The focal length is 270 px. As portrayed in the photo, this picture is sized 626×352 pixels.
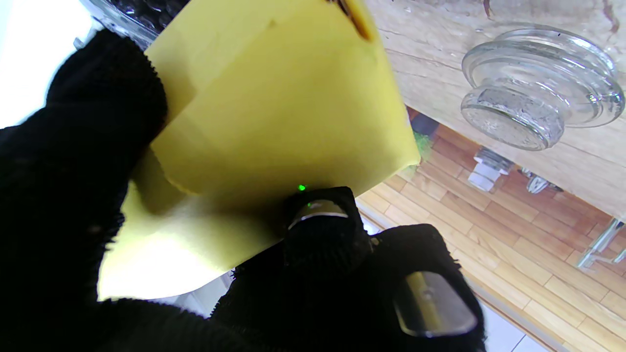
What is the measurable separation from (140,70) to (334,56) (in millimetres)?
50

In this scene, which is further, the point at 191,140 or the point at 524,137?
the point at 524,137

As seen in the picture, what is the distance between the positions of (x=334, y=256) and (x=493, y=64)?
18.8cm

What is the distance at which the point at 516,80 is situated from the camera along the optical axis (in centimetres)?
16.6

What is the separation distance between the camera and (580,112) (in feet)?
0.520

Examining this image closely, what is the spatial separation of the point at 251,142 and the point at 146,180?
0.111 ft

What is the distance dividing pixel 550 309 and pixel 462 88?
17.46 inches

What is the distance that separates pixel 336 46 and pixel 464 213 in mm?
547

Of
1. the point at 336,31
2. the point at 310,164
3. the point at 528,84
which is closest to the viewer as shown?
the point at 336,31

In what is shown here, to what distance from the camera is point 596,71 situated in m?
0.140

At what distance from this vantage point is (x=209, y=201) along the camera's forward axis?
88mm

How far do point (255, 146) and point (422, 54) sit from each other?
254 mm

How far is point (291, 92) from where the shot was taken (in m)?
0.073

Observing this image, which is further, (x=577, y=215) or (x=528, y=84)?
(x=577, y=215)

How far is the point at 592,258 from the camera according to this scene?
439 millimetres

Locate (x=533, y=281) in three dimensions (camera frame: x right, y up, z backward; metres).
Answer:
(0.405, -0.171, -0.467)

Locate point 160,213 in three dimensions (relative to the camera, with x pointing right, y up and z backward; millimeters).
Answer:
(-47, -9, -87)

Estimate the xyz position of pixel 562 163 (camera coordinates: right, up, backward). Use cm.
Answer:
(29.8, 2.5, -30.5)

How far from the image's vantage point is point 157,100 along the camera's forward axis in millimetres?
72

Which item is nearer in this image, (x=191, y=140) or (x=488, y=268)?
(x=191, y=140)

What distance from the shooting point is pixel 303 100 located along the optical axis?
0.247ft

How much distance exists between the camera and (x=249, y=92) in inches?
2.80

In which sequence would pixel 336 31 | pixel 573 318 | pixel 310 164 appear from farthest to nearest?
1. pixel 573 318
2. pixel 310 164
3. pixel 336 31
